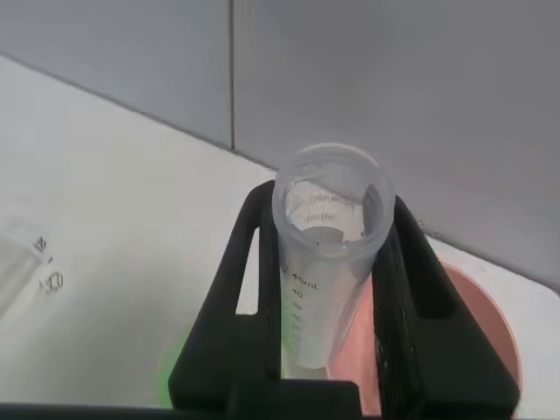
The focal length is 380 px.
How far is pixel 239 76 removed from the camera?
1.027 feet

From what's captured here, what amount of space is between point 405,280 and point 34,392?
0.333 meters

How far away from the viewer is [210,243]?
367 millimetres

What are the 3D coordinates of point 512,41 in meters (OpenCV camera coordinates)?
(0.127, -0.092, 0.201)

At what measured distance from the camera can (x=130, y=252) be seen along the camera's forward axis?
35.6cm

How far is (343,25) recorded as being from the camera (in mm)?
235

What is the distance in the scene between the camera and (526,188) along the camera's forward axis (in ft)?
0.932

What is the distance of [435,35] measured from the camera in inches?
8.51

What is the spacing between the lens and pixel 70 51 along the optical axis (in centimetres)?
38.2

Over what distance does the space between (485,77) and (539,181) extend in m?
0.103

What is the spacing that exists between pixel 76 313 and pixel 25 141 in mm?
194

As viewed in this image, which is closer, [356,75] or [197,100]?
[356,75]

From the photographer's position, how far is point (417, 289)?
8.4cm

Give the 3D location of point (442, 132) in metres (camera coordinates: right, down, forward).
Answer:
(0.119, -0.057, 0.273)

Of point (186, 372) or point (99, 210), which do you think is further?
point (99, 210)

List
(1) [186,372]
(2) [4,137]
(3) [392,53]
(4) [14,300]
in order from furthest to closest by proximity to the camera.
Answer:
1. (2) [4,137]
2. (4) [14,300]
3. (3) [392,53]
4. (1) [186,372]

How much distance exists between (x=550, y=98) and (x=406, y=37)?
92mm

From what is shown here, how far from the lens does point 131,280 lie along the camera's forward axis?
1.131ft

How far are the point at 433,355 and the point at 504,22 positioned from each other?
0.199 metres

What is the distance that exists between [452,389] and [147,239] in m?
0.338

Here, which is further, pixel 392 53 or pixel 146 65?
pixel 146 65

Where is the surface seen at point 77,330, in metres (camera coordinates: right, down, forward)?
(-0.171, 0.102, 0.323)

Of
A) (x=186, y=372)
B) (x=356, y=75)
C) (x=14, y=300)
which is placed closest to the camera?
(x=186, y=372)
